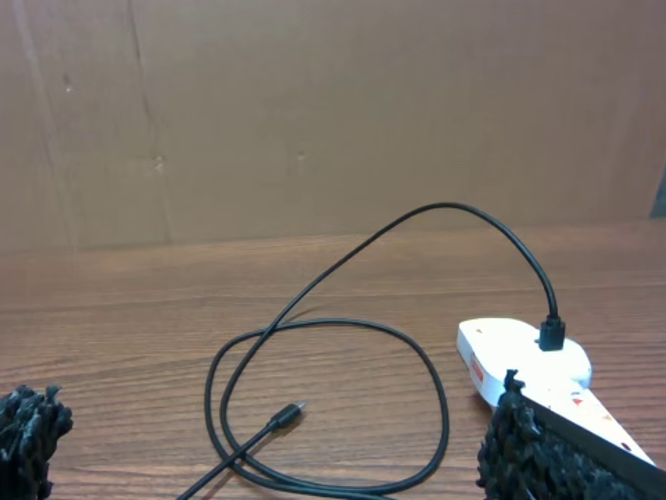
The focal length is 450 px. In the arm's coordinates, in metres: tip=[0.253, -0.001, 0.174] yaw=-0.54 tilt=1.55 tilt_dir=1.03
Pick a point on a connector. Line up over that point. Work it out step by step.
Connector: pixel (551, 338)
Spot straight below the gripper: below the image
Error right in the image ≈ 0.167 m
Error up in the image ≈ 0.162 m
Image right, in the arm's axes = (cos(yaw), sin(yaw)) = (cos(-0.54), sin(-0.54)) = (0.858, -0.514)
Image up, in the arm's axes = (-sin(yaw), cos(yaw)) = (0.514, 0.858)
Move = error right · image right + error up · image up = 0.167 · (0.858, -0.514) + 0.162 · (0.514, 0.858) = (0.227, 0.053) m
Target = tip + move = (0.253, -0.001) + (0.227, 0.053) = (0.480, 0.052) m
Length of the move = √(0.227² + 0.053²) = 0.233 m
Lined up before moving (within 0.02 m)? 0.233 ≥ 0.02, so no
